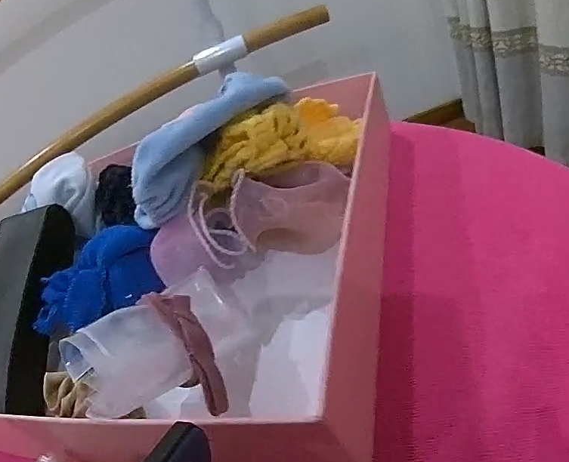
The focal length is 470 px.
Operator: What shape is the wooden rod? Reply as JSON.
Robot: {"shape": "long thin cylinder"}
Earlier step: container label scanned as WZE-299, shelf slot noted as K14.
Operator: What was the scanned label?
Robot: WZE-299
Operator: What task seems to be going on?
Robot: Small cloths and other soft items seem to be being sorted or stored in a box.
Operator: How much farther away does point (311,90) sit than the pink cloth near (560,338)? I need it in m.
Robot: approx. 0.153 meters
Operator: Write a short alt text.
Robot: Open pink box of colorful cloth items
